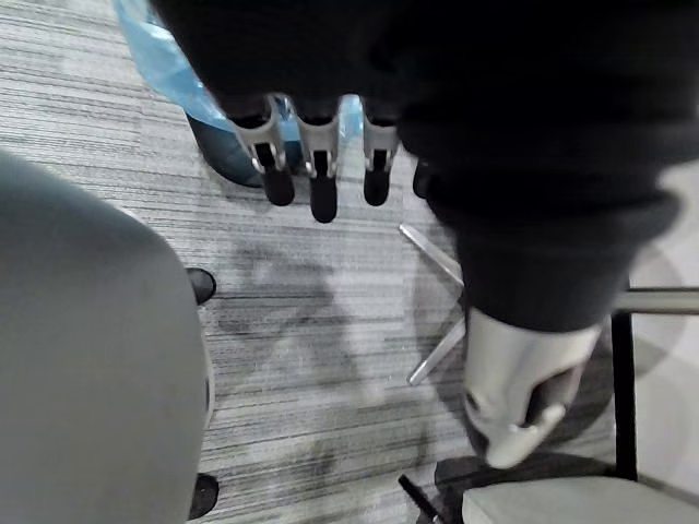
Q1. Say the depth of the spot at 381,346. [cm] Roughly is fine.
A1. 63

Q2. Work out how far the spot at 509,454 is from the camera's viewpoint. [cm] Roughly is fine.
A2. 7

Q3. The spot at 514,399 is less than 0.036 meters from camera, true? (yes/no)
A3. no

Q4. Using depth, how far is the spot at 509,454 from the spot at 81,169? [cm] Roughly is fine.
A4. 62

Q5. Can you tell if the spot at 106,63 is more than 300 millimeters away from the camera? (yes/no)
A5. yes

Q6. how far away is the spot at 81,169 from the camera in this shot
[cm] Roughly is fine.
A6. 47

